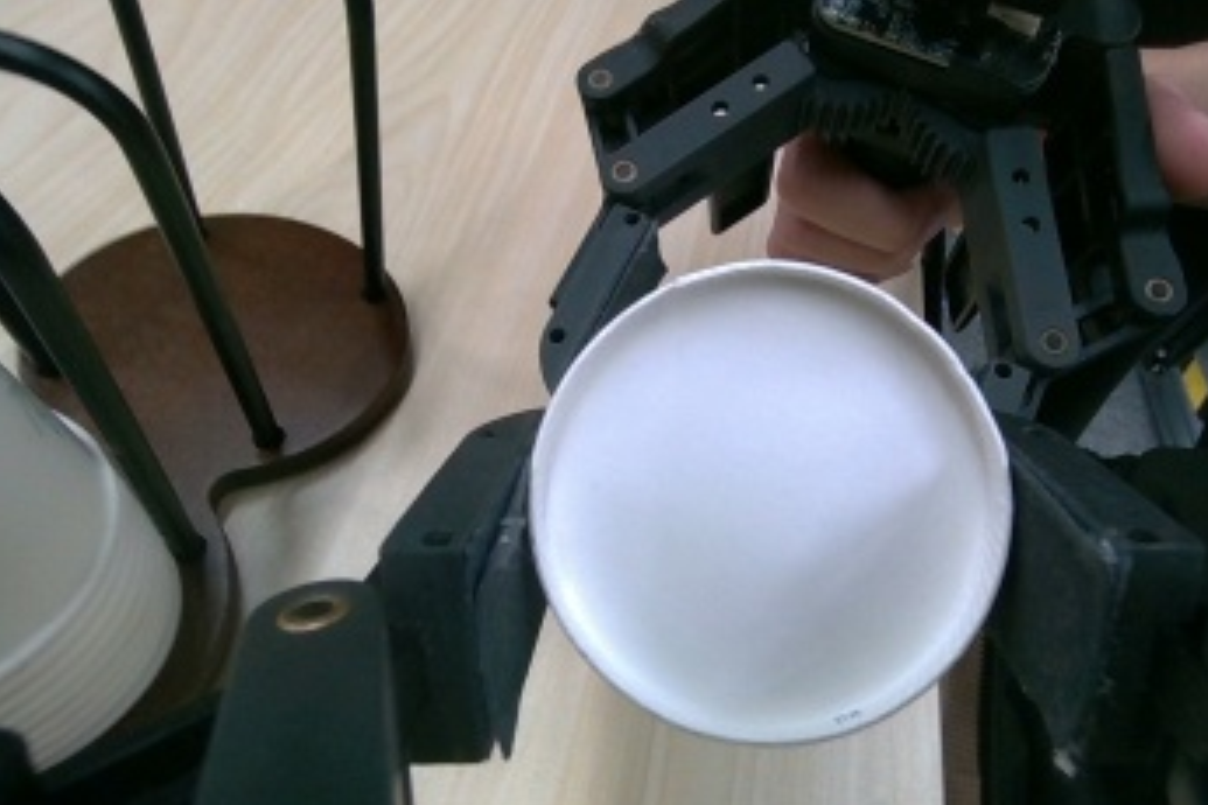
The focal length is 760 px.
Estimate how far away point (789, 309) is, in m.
0.084
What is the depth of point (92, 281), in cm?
23.6
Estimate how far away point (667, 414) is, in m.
0.084
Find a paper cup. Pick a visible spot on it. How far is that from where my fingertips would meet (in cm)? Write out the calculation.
Where the fingertips would meet: at (748, 467), depth ~ 11.4 cm
Paper cup: at (772, 495), depth ~ 8.4 cm
Ahead = object depth - fingertip depth = 8.4 - 11.4 = -3.0 cm
Right of the fingertips ~ 0.0 cm
Down from the fingertips ~ 0.1 cm
Straight-line distance = sqrt(ahead**2 + right**2 + down**2) = sqrt((-3.0)**2 + 0.0**2 + 0.1**2) = 3.0 cm
